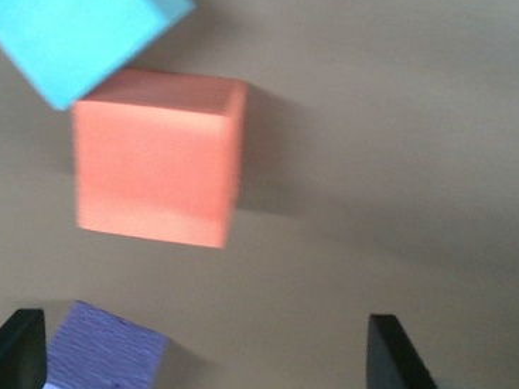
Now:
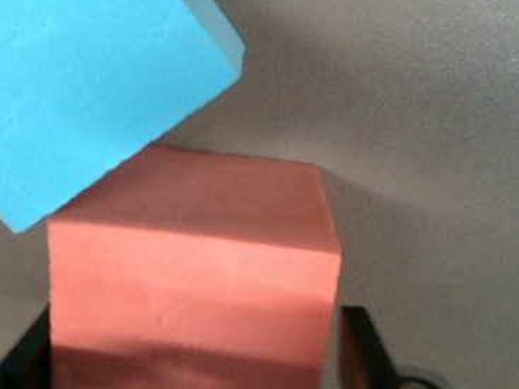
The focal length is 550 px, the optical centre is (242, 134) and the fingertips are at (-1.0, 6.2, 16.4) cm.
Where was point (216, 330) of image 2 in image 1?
[163, 160]
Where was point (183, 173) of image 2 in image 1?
[158, 82]
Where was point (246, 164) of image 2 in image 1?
[198, 79]
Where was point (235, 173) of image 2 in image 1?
[189, 83]
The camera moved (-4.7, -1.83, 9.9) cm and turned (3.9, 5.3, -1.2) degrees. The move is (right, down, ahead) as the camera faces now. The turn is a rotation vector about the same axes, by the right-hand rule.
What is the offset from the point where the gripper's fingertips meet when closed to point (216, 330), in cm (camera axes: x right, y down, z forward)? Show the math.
In image 1: (163, 160)
Lens distortion: small
Without the rotation = (163, 160) rotated by (-3.9, -5.3, 1.2) degrees = (109, 196)
Parallax in y = 196 - 330 = -134 px
Pixels from centre = 196 - 134 = 62 px
Depth = (focal length · move down - pixels from centre · move ahead) / parallax = (550 · (-1.83) - 62 · 9.9) / (-134) = (-1006.5 - 613.8) / (-134) = -1620.3 / (-134) = 12.1 cm
Right of the camera = (x - centre x) · depth / focal length = (216 - 242) · 12.1 / 550 = -0.6 cm
Down from the camera = (y - centre y) · depth / focal length = (330 - 134) · 12.1 / 550 = 4.3 cm
Offset = (right, down, depth) - fingertips = (-0.6, 4.3, 12.1) - (-1.0, 6.2, 16.4) = (0.4, -1.9, -4.3) cm
Between the fingers? no
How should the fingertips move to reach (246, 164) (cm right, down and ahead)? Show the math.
In image 1: (198, 79)
Lens distortion: small
Without the rotation = (198, 79) rotated by (-3.9, -5.3, 1.2) degrees = (147, 115)
Parallax in x = 147 - 246 = -99 px
Pixels from centre = 147 - 242 = -95 px
Depth = (focal length · move right - pixels from centre · move ahead) / parallax = (550 · (-4.7) - (-95) · 9.9) / (-99) = (-2585 - (-940.5)) / (-99) = -1644.5 / (-99) = 16.6 cm
Right of the camera = (x - centre x) · depth / focal length = (246 - 242) · 16.6 / 550 = 0.1 cm
Down from the camera = (y - centre y) · depth / focal length = (164 - 134) · 16.6 / 550 = 0.9 cm
Offset = (right, down, depth) - fingertips = (0.1, 0.9, 16.6) - (-1.0, 6.2, 16.4) = (1.1, -5.3, 0.2) cm
Between the fingers? no
